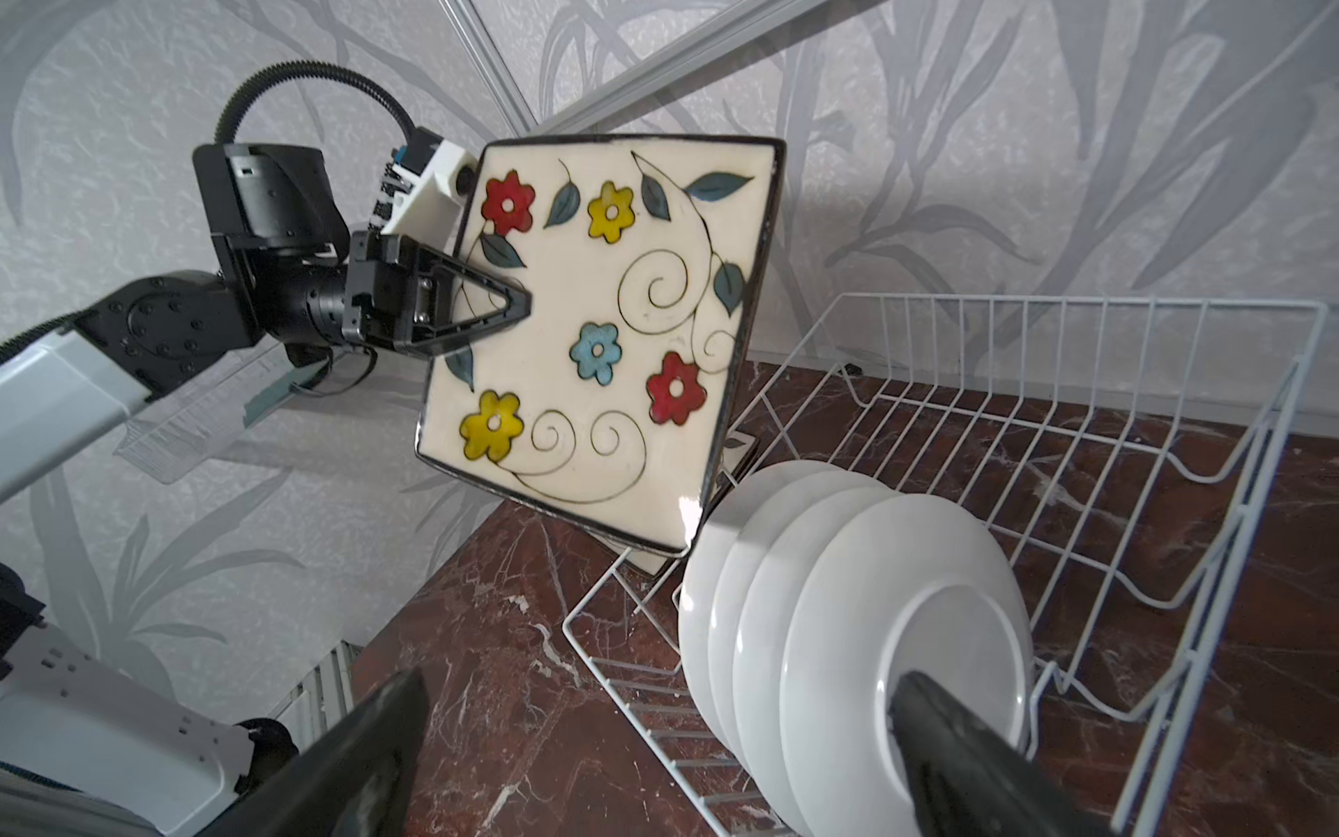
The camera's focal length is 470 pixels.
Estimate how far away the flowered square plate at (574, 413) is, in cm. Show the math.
Physical size ≈ 21.6 cm
Edges: (548, 512), (640, 136)
Size in the image = √((640 − 548)² + (512 − 136)²) = 387 px
Depth = focal length × physical size ÷ size in the image = 470 × 21.6 ÷ 387 = 26.2 cm
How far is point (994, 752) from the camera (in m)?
0.069
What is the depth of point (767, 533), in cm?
28.7
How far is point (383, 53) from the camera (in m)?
0.655
